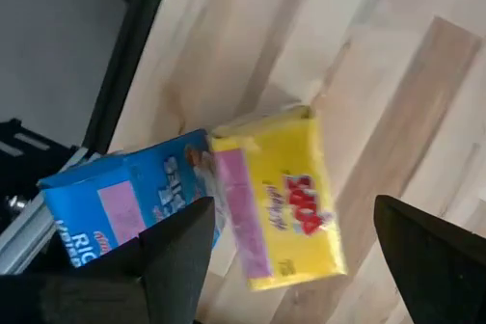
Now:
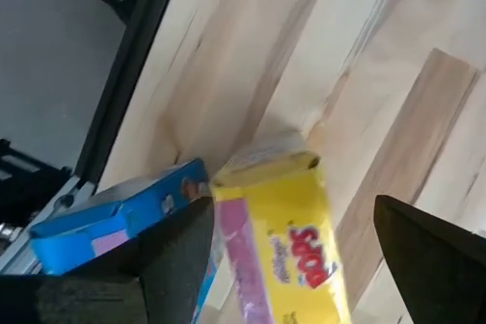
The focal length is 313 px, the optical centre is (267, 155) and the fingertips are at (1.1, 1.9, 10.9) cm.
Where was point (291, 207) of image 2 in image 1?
[287, 157]
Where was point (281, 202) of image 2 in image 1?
[276, 151]
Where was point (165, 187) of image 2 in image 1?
[169, 150]
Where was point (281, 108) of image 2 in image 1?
[282, 79]
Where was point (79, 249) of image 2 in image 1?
[86, 197]
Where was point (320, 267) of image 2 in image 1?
[314, 214]
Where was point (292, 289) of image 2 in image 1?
[288, 237]
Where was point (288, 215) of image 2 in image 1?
[284, 164]
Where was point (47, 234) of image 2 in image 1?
[57, 185]
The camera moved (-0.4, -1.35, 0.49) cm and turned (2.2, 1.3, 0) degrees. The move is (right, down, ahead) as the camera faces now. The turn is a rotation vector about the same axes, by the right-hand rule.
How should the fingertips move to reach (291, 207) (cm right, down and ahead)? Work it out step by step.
In image 1: (287, 157)
Lens distortion: small
Corrected for the turn = (287, 157) rotated by (-2.2, -1.3, 0) degrees = (280, 169)
Shift in y = 169 - 207 = -38 px
Pixels from centre = 169 - 155 = 14 px
Depth = (focal length * move down - pixels from centre * move ahead) / shift = (313 * (-1.35) - 14 * 0.49) / (-38) = (-422.55 - 6.86) / (-38) = -429.41 / (-38) = 11.3 cm
Right of the camera = (x - centre x) * depth / focal length = (291 - 267) * 11.3 / 313 = 0.9 cm
Down from the camera = (y - centre y) * depth / focal length = (207 - 155) * 11.3 / 313 = 1.9 cm
From the fingertips = (right, down, depth) - fingertips = (0.9, 1.9, 11.3) - (1.1, 1.9, 10.9) = (-0.2, 0.0, 0.4) cm
Between the fingers? yes
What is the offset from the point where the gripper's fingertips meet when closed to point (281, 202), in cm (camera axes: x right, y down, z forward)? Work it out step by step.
In image 1: (276, 151)
Lens distortion: small
Corrected for the turn = (276, 151) rotated by (-2.2, -1.3, 0) degrees = (269, 163)
Shift in y = 163 - 202 = -39 px
Pixels from centre = 163 - 155 = 8 px
Depth = (focal length * move down - pixels from centre * move ahead) / shift = (313 * (-1.35) - 8 * 0.49) / (-39) = (-422.55 - 3.92) / (-39) = -426.47 / (-39) = 10.9 cm
Right of the camera = (x - centre x) * depth / focal length = (281 - 267) * 10.9 / 313 = 0.5 cm
Down from the camera = (y - centre y) * depth / focal length = (202 - 155) * 10.9 / 313 = 1.6 cm
From the fingertips = (right, down, depth) - fingertips = (0.5, 1.6, 10.9) - (1.1, 1.9, 10.9) = (-0.6, -0.3, 0.0) cm
Between the fingers? yes
